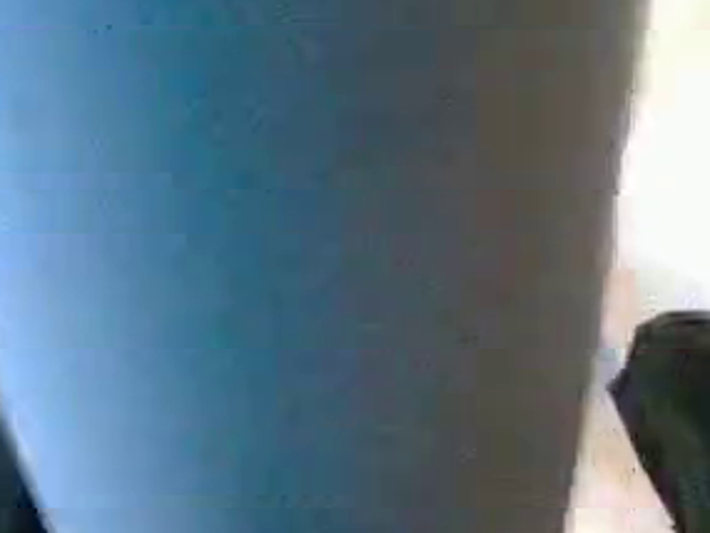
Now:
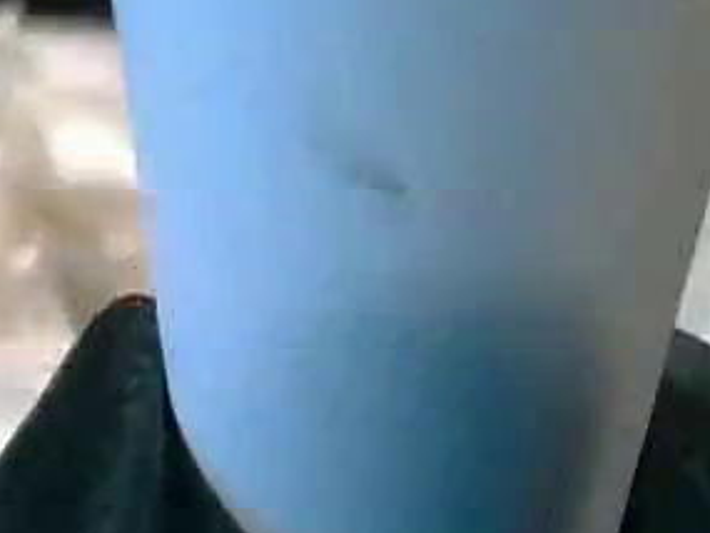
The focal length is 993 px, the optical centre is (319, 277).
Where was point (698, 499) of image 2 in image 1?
on the gripper
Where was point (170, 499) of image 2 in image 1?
on the gripper
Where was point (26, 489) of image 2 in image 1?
on the gripper
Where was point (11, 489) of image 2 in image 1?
on the gripper
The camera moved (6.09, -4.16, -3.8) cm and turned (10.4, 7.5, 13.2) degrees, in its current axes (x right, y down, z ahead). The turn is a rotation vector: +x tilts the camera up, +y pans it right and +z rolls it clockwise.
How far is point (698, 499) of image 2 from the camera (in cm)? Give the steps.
In image 1: it moves with the camera, so can't triangulate
Depth by eye ≈ 7.5 cm
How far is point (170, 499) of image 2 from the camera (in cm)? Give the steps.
In image 1: it moves with the camera, so can't triangulate
Depth by eye ≈ 7.6 cm
